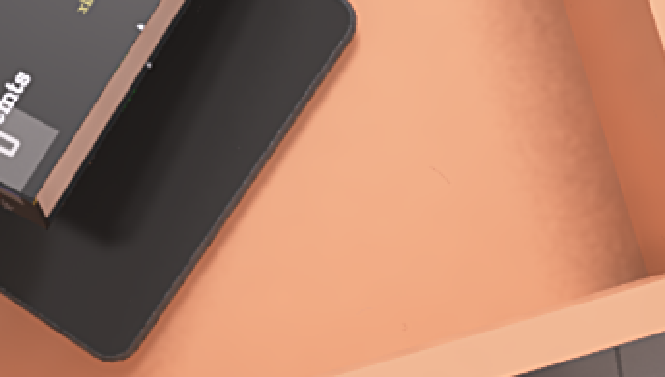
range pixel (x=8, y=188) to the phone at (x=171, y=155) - 3.5 inches
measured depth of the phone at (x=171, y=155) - 19.2 inches
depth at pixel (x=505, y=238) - 19.2 inches
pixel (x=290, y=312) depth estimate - 19.2 inches
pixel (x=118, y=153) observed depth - 19.2 inches
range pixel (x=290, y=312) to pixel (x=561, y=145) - 4.4 inches
